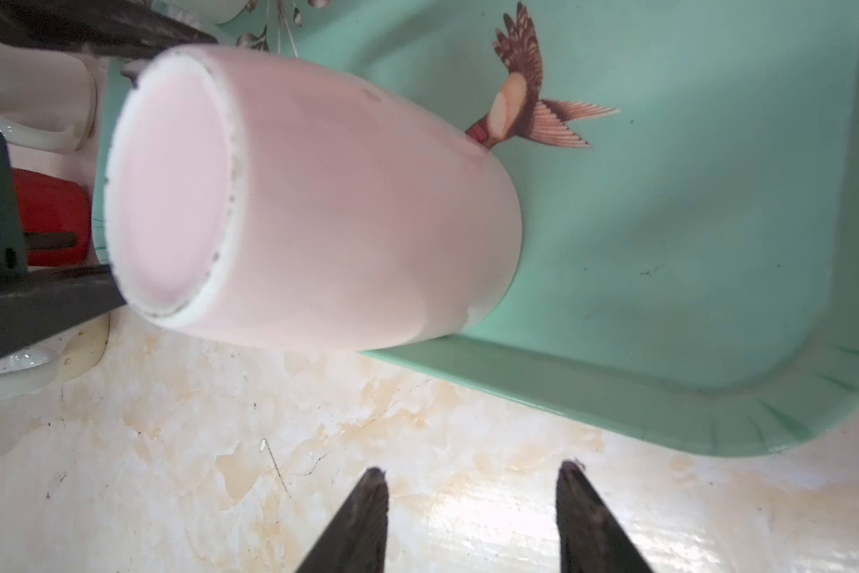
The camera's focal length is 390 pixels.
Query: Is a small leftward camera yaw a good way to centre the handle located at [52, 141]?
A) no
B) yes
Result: B) yes
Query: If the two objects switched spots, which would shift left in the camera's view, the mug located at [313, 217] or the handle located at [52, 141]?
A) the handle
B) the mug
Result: B) the mug
